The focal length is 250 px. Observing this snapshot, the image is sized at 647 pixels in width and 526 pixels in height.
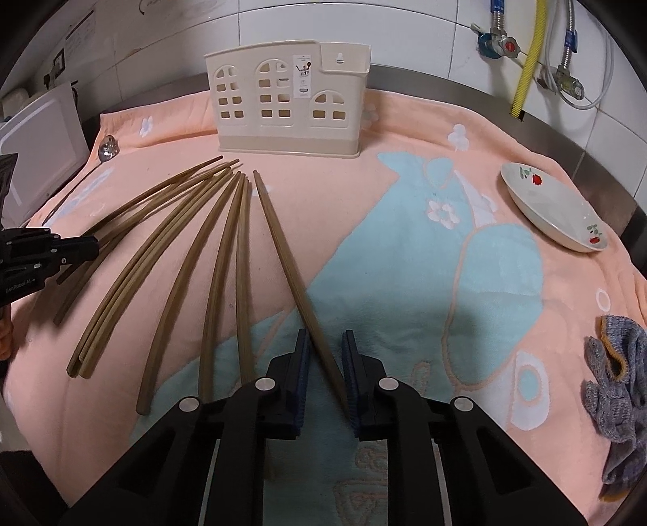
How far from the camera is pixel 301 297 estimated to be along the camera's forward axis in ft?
0.472

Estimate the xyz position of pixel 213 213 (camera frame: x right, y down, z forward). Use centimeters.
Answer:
(-9.2, -5.2, 19.0)

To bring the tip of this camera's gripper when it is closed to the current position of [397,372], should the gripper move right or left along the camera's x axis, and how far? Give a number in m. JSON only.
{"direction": "right", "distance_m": 0.037}

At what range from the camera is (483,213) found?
8.48 inches

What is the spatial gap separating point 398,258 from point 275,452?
142 millimetres

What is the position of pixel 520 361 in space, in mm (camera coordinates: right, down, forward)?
(126, 55, 115)

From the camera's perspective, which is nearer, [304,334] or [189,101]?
[304,334]

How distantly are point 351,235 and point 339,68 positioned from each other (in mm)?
226

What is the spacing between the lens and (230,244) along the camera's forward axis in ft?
0.565

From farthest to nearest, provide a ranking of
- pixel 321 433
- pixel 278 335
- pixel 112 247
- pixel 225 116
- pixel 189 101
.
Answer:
1. pixel 189 101
2. pixel 225 116
3. pixel 112 247
4. pixel 278 335
5. pixel 321 433

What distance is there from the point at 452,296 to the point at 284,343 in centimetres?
11.0

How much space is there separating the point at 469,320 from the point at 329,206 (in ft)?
0.462

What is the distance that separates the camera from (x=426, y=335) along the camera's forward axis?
0.429 feet

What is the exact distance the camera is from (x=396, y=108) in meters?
0.286

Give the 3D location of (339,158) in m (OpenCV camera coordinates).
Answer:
(0.020, -0.137, 0.270)

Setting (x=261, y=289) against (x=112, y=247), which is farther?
(x=112, y=247)

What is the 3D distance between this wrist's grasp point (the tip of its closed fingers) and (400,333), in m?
0.042

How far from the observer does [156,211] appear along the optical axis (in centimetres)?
20.3

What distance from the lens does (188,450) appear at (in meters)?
0.042

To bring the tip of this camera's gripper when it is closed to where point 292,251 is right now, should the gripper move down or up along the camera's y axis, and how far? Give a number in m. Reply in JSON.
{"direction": "up", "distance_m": 0.053}

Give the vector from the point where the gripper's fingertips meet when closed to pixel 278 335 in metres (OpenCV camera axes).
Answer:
(-0.025, -0.004, 0.001)

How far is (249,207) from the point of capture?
0.666ft

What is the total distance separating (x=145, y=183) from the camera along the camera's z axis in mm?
245

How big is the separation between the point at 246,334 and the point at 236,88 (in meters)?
0.271

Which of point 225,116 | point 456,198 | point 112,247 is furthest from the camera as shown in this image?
point 225,116

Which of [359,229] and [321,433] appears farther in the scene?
[359,229]

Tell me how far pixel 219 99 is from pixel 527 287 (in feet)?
1.253
